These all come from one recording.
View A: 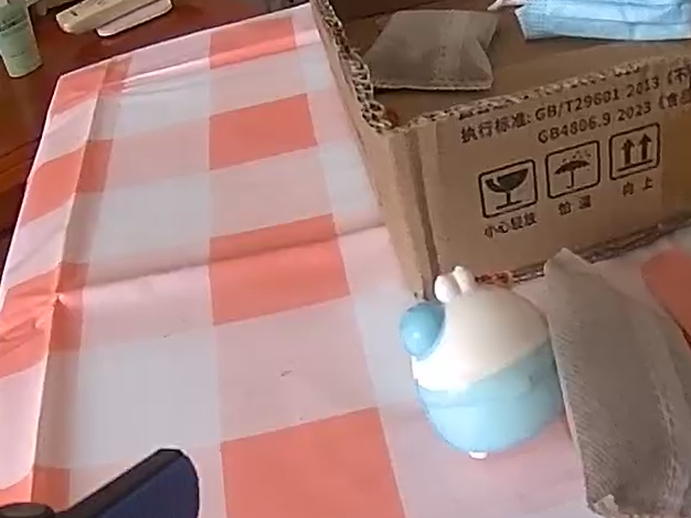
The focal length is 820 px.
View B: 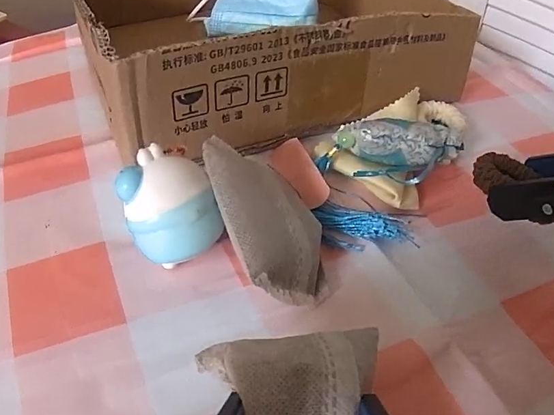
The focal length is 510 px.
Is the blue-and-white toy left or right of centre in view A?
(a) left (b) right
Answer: (b) right
